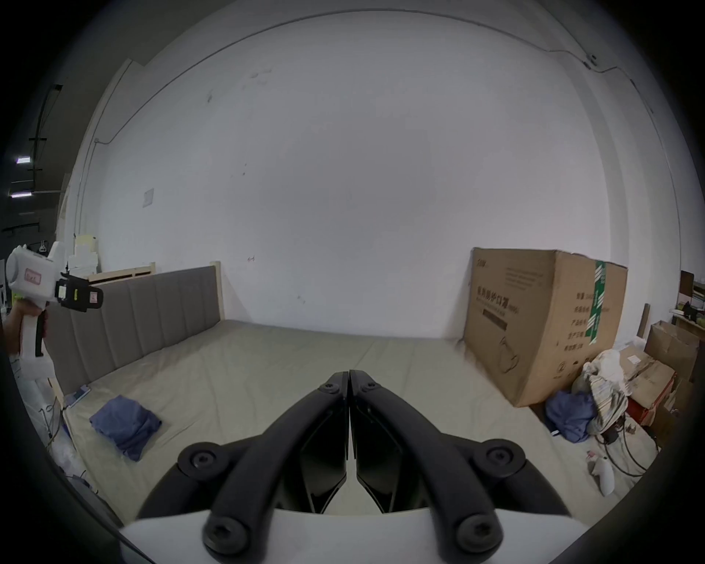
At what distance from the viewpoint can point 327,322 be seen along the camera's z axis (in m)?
1.151

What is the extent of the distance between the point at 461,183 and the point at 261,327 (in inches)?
54.34

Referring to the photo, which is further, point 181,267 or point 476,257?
point 181,267

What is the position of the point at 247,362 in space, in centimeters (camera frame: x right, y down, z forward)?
(-43.1, 32.5, 74.5)

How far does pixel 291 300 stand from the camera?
116.4cm

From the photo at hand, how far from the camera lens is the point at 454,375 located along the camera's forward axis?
2.263 feet

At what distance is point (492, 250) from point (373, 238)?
58.2cm

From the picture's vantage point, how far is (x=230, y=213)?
114.2 centimetres

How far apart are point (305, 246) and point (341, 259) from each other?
0.212 metres

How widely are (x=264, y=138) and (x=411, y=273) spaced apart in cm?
121.7

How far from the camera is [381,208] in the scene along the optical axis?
1.019 m

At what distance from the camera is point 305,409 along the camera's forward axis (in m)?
0.068

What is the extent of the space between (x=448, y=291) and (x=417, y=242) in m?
0.308

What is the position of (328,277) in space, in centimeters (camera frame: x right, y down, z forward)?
(-12.8, -2.7, 111.3)

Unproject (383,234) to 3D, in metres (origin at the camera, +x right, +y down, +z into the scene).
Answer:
(0.156, -0.244, 1.039)

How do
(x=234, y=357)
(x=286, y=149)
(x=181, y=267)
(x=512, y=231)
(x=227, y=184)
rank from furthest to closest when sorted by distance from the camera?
(x=181, y=267) → (x=227, y=184) → (x=286, y=149) → (x=512, y=231) → (x=234, y=357)

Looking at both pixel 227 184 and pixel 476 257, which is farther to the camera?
pixel 227 184

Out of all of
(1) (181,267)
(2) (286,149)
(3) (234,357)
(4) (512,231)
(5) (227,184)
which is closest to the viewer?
(3) (234,357)

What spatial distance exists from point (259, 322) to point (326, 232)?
70.1 cm

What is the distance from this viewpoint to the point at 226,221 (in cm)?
115.5

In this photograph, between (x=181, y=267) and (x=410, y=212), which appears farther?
(x=181, y=267)

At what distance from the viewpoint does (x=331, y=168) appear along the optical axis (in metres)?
1.020

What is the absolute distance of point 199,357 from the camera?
0.710 metres
